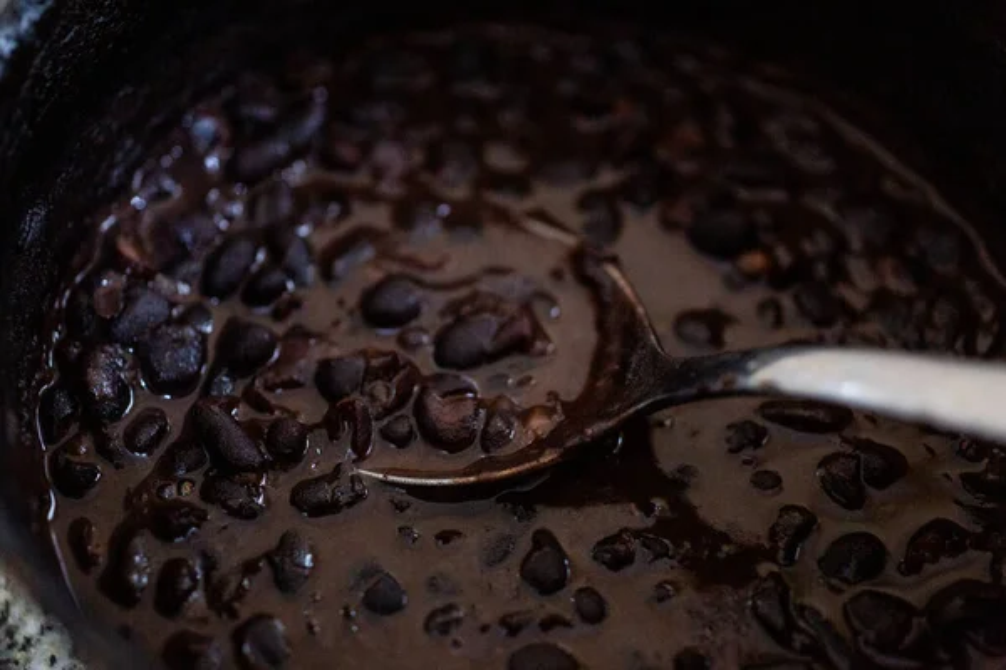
- the black bean at pixel <487, 339> z-depth (inches): 10
- point-to-point distance point <145, 335>–the black bean at pixel <487, 339> (inches): 2
- point <934, 399>-point <66, 312> closer to camera: point <934, 399>
